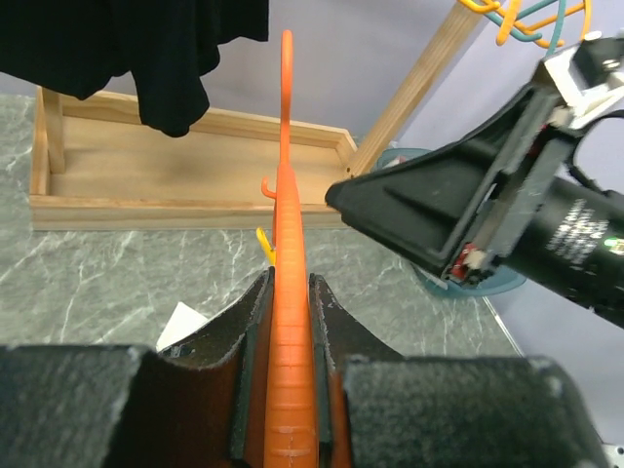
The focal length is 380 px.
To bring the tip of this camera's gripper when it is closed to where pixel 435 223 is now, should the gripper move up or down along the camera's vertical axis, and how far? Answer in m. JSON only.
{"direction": "up", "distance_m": 0.024}

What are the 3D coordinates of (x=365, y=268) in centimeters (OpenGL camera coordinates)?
(9.8, -5.8, -69.1)

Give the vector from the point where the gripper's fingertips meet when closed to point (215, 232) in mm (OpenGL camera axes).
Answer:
(-142, 24, -447)

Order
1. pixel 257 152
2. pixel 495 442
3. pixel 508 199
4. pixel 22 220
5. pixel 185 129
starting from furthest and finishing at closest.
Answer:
pixel 257 152 → pixel 22 220 → pixel 185 129 → pixel 508 199 → pixel 495 442

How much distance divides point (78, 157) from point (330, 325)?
0.602 metres

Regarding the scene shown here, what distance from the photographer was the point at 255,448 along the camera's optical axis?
0.085 metres

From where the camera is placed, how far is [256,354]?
8.4cm

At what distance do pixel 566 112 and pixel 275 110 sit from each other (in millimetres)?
693

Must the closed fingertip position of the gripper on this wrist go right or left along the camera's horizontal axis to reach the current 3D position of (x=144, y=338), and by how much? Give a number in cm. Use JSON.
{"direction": "left", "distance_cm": 19.4}

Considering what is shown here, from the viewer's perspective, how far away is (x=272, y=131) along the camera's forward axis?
2.506 feet

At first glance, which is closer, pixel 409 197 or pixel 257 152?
pixel 409 197

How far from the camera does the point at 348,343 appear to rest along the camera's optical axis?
0.082m

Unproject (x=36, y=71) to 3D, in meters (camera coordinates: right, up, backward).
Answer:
(-0.278, 0.167, -0.382)

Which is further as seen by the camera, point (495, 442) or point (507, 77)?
point (507, 77)

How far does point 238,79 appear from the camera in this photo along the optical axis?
0.721 metres

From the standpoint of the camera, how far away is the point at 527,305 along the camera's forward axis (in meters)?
0.777

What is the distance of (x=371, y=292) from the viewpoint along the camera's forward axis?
0.664 metres

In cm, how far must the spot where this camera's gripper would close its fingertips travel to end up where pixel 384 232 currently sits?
7.4

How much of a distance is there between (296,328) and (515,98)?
15.9 centimetres

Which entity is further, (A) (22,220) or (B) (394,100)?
(B) (394,100)

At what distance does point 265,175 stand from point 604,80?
56.8 cm

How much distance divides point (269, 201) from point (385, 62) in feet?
1.344

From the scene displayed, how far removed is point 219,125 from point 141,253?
0.303 m

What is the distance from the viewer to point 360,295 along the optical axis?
647mm

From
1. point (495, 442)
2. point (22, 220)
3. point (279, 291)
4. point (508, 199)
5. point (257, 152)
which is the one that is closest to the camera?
point (495, 442)

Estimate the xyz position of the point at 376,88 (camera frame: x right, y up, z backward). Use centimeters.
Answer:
(15.0, 33.5, -86.0)

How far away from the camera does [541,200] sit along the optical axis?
7.21 inches
